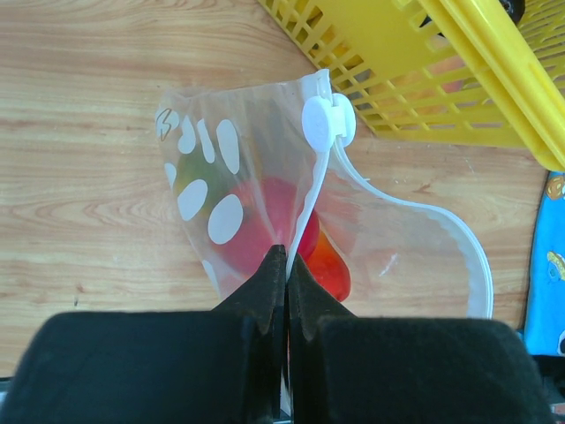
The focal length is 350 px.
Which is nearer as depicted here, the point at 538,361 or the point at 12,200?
the point at 12,200

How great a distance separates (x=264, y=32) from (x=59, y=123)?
223 millimetres

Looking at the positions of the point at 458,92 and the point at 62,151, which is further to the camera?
the point at 62,151

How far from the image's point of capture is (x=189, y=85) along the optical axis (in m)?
0.35

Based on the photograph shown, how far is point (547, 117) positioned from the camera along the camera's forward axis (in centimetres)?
16.1

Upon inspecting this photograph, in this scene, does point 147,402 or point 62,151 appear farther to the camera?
point 62,151

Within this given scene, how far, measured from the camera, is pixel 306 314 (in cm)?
8.0

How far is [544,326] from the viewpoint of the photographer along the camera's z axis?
45.1 cm

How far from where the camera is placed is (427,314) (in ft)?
1.42

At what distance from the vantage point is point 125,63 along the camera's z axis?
33.5cm

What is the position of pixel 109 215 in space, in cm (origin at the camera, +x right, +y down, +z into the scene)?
(-18.0, 0.1, 34.6)

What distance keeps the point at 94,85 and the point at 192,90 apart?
92 mm

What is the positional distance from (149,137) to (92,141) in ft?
0.18

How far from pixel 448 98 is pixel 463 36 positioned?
7.0cm

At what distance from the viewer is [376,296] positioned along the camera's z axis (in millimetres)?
416

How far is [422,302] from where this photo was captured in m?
0.43

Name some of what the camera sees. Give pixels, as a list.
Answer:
- white slider [327, 121]

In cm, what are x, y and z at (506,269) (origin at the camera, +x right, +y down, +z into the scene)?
(29.0, 7.3, 45.3)
